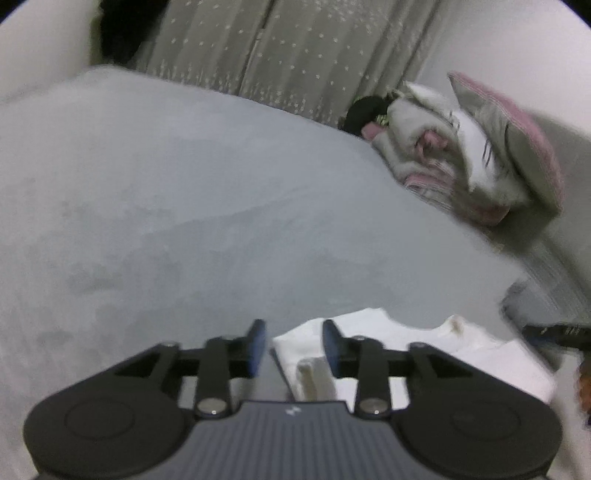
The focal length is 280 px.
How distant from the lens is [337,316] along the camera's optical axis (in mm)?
266

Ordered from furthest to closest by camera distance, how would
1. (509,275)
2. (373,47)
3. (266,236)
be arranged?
(373,47) > (509,275) > (266,236)

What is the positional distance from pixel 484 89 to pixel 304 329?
43.69 inches

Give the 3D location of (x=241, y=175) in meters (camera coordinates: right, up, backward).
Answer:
(-0.083, 0.138, -0.429)

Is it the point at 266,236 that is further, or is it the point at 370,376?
the point at 266,236

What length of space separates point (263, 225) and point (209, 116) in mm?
512

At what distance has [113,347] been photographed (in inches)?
6.17

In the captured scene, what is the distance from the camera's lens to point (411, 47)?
1579 millimetres

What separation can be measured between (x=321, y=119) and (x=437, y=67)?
3.591ft

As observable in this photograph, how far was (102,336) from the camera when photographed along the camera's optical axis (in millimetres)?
158

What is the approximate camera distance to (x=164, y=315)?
19.5 centimetres

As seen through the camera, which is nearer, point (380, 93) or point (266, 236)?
point (266, 236)

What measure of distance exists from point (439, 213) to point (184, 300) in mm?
787

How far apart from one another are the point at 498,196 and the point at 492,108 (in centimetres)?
30.9

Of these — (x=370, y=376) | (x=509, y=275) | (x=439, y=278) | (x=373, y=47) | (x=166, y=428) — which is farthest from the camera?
(x=373, y=47)

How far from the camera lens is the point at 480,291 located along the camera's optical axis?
452 mm

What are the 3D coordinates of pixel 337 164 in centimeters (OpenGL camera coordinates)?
(11.7, 25.2, -69.1)

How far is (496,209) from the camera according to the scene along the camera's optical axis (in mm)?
808

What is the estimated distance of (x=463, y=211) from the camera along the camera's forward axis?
830mm

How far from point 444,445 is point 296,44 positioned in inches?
89.62

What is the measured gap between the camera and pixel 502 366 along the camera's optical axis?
0.279 m

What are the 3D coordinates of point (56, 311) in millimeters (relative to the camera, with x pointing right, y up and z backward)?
(-179, -38, -150)

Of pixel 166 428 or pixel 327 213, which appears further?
pixel 327 213
